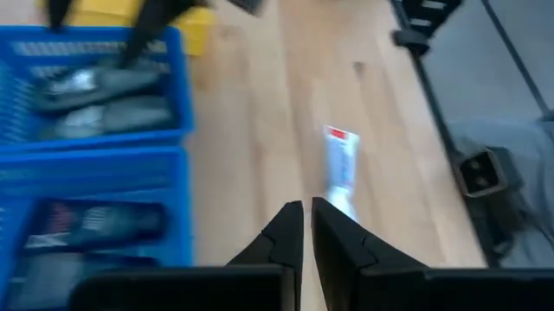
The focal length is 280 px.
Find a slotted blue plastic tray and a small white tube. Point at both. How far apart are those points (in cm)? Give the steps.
Slotted blue plastic tray: pixel (39, 52), depth ~ 23.9 cm
Small white tube: pixel (341, 141), depth ~ 30.1 cm
Gap in the image plane ~ 28.3 cm
Depth gap = 30.1 - 23.9 = 6.2 cm
Straight-line distance = sqrt(gap in the image plane**2 + depth gap**2) = sqrt(28.3**2 + 6.2**2) = 29.0 cm
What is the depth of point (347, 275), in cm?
6.6
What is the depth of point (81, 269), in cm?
19.3
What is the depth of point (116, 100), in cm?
23.6
